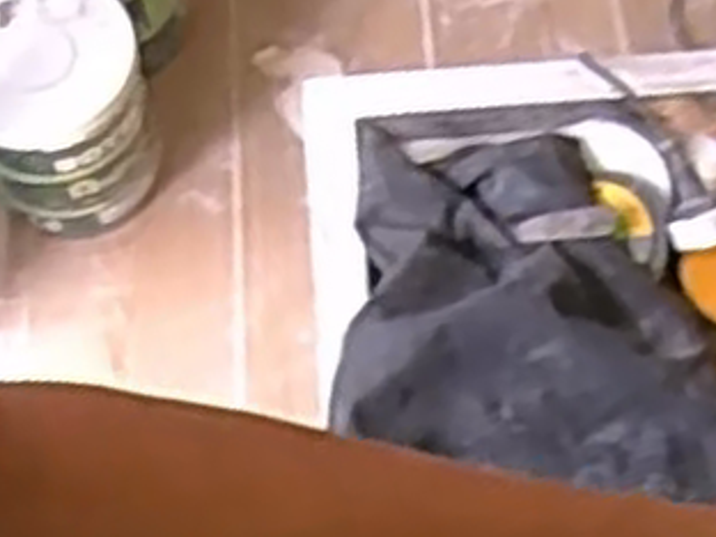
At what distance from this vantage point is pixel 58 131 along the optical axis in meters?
1.447

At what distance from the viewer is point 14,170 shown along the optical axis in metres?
1.488

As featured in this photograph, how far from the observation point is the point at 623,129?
1.193 meters

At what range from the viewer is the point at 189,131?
5.690ft

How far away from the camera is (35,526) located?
437 mm

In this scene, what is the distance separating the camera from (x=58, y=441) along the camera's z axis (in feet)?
1.474

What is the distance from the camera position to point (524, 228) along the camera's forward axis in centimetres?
115.4

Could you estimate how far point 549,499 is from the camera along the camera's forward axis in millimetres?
490

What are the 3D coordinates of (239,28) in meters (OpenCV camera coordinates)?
(-0.128, -0.259, 1.760)

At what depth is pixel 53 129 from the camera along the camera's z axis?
144.5 cm
